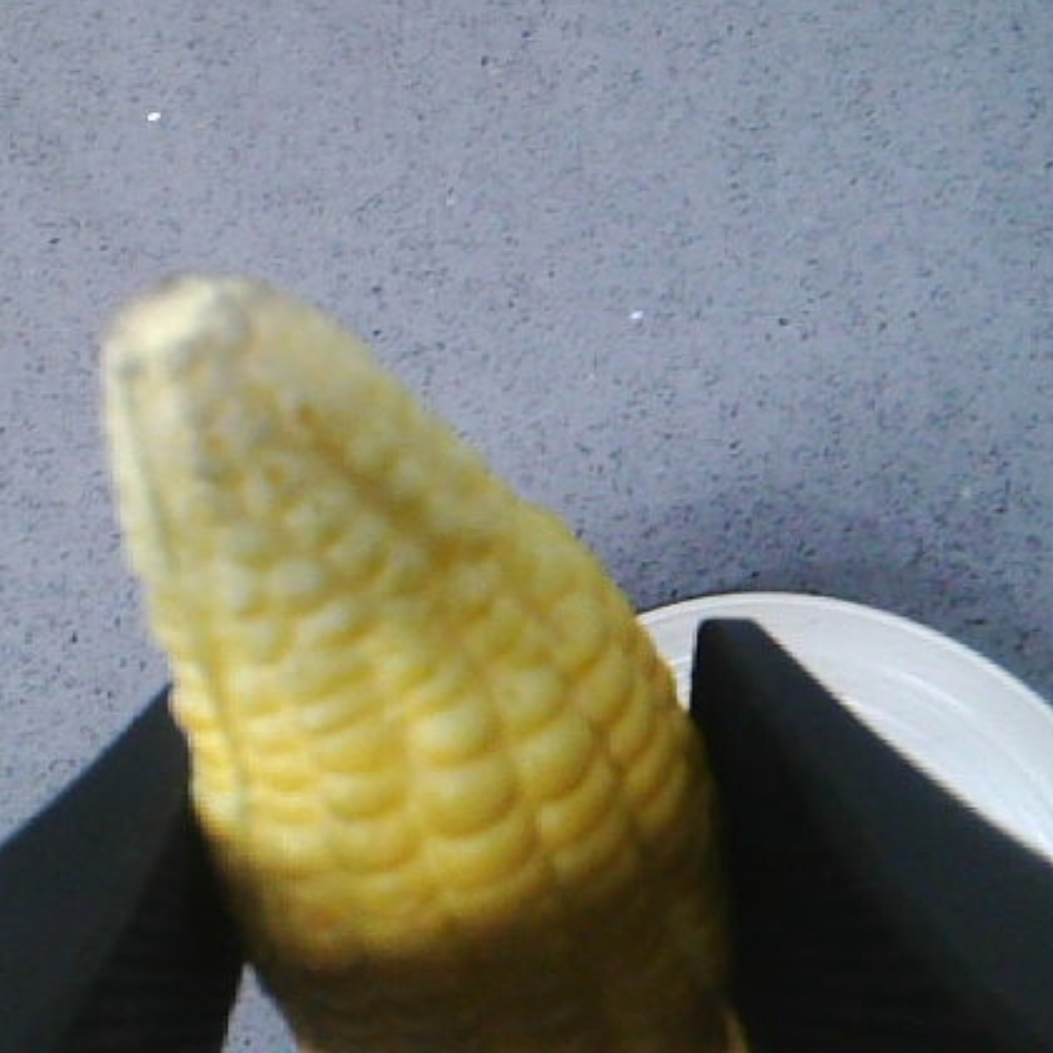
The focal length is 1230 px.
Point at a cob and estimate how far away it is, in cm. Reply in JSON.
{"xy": [455, 796], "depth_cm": 8.5}
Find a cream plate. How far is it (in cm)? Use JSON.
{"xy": [928, 695], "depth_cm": 34.7}
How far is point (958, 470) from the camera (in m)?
0.390
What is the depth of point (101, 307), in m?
0.472
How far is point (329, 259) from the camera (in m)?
0.462
